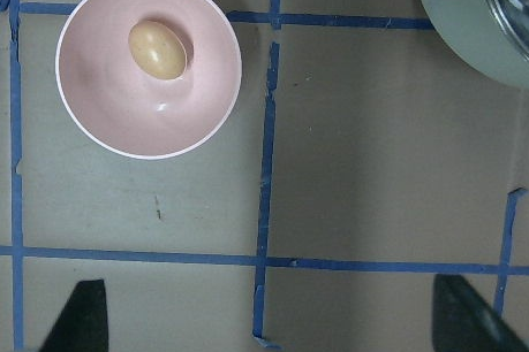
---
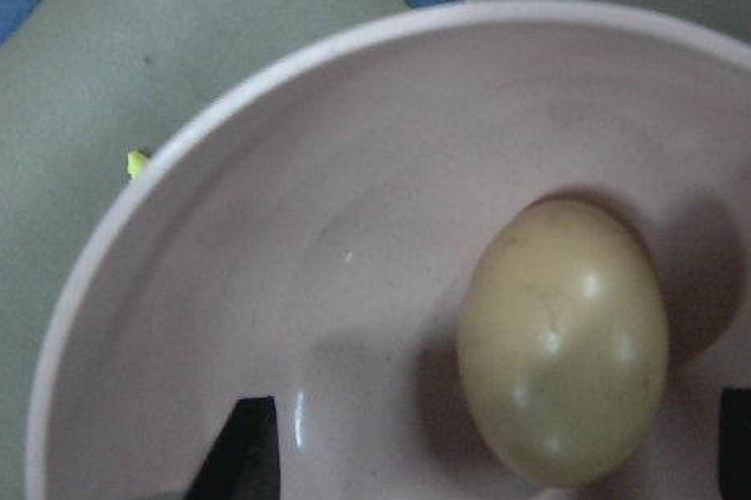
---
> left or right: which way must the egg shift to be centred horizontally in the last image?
left
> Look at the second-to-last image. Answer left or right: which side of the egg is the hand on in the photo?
right
